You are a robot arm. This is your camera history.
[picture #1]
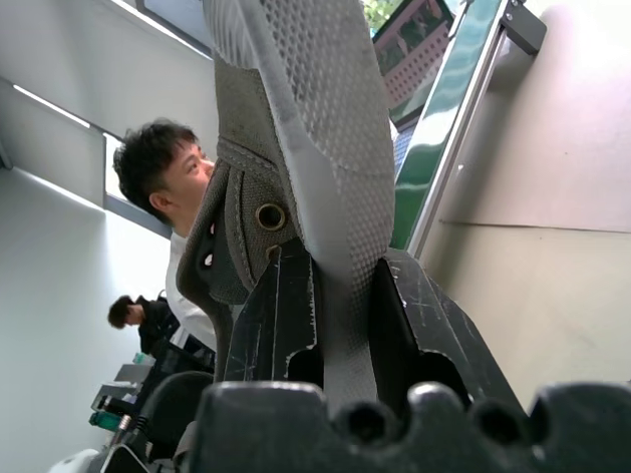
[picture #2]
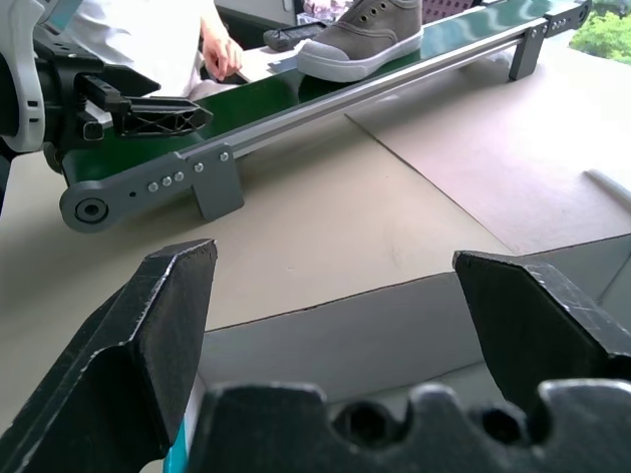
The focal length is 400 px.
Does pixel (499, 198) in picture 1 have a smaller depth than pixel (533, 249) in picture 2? No
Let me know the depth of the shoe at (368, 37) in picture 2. 40.1 centimetres
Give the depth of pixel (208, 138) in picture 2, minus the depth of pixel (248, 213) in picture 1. 21.1 centimetres
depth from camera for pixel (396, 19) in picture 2 40.4 centimetres
